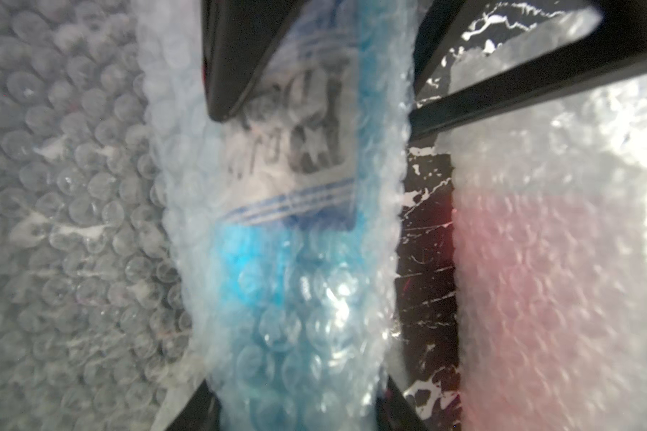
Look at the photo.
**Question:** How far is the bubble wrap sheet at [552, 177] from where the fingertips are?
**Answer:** Something like 4.1 in.

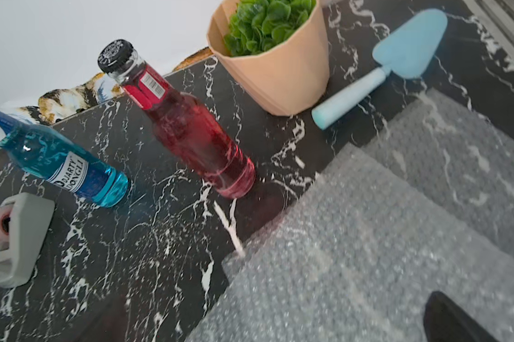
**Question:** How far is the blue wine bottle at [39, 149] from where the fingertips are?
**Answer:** Something like 14.8 in.

